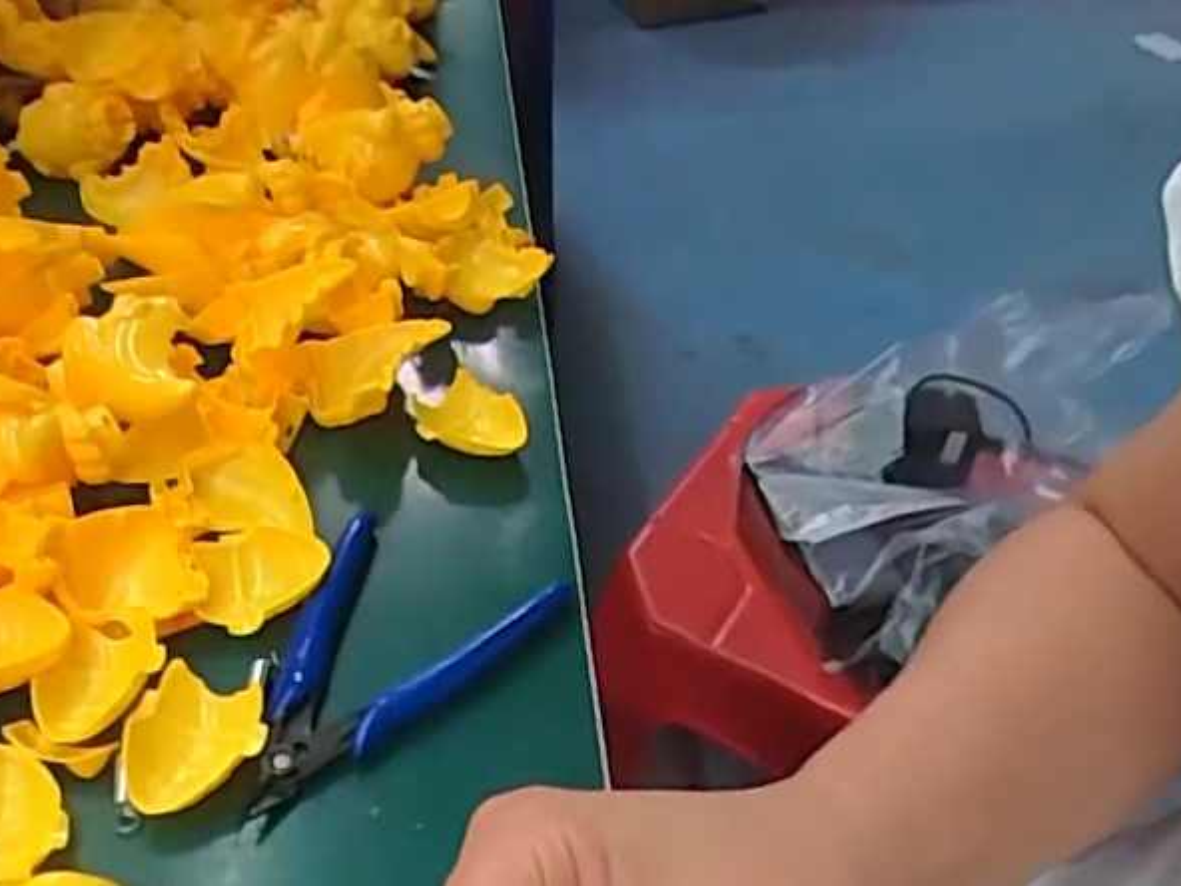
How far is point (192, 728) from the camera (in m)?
0.331
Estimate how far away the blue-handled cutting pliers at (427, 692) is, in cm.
36.8
